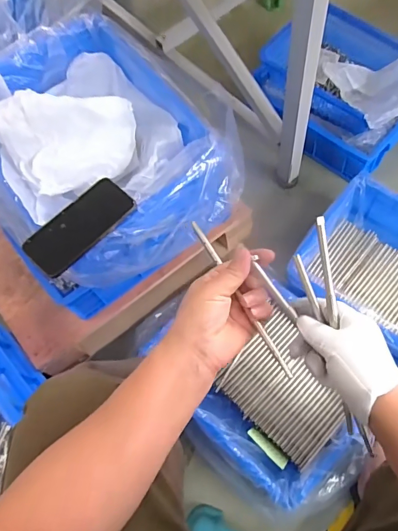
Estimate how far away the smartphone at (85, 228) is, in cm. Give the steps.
Opposite edges: (36, 265), (124, 190)
Actual span across the line of sight ≈ 16.6 cm
Span in the image = √((124 - 36)² + (265 - 190)²) = 116 px
Focal length ≈ 400 px
Distance from the camera = focal length × actual span / span in the image = 400 × 16.6 / 116 = 57.2 cm
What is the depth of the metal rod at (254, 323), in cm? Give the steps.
Opposite edges: (192, 222), (292, 378)
Actual span across the line of sight ≈ 19.6 cm
Span in the image = √((292 - 192)² + (378 - 222)²) = 185 px
Distance from the camera = focal length × actual span / span in the image = 400 × 19.6 / 185 = 42.4 cm
